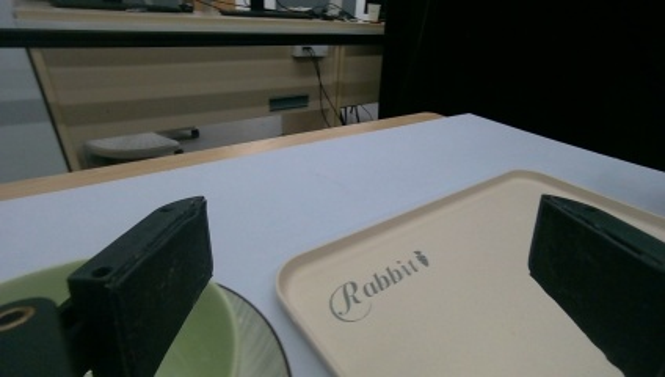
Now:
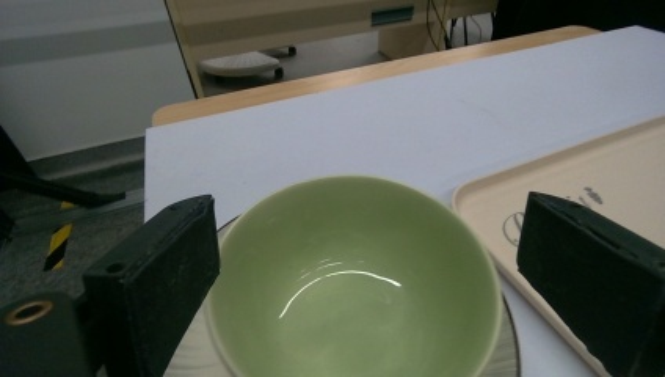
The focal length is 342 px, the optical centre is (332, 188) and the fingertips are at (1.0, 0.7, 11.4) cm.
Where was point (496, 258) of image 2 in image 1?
[312, 337]
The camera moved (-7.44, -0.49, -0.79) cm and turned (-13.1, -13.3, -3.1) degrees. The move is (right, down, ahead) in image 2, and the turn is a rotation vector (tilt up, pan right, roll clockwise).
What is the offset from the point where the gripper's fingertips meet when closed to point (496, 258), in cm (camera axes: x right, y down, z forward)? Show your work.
In image 1: (312, 337)
Lens distortion: small
With the camera's turn undone = (312, 337) rotated by (13.1, 13.3, 3.1) degrees = (385, 253)
Disparity in x = 385 − 496 = -111 px
Pixels from centre = 385 − 332 = 53 px
Depth = (focal length × move right − pixels from centre × move ahead) ÷ disparity = (342 × (-7.44) − 53 × (-0.79)) ÷ (-111) = (-2544.48 − (-41.87)) ÷ (-111) = -2502.61 ÷ (-111) = 22.5 cm
Right of the camera = (x − centre x) × depth ÷ focal length = (496 − 332) × 22.5 ÷ 342 = 10.8 cm
Down from the camera = (y − centre y) × depth ÷ focal length = (258 − 188) × 22.5 ÷ 342 = 4.6 cm
From the fingertips = (right, down, depth) − fingertips = (10.8, 4.6, 22.5) − (1.0, 0.7, 11.4) = (9.8, 3.9, 11.1) cm
Between the fingers? no
